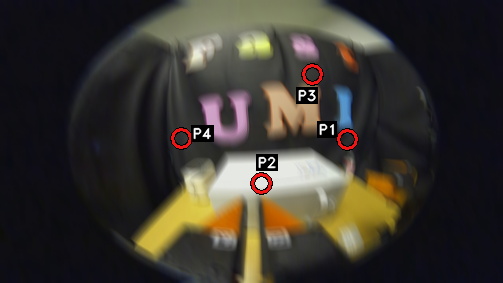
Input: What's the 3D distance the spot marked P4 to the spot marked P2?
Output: Just about 0.657 m.
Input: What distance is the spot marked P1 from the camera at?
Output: I'd estimate 0.657 m.
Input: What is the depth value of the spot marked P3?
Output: Maybe 0.582 m.
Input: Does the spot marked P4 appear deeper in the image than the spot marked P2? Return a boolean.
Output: True
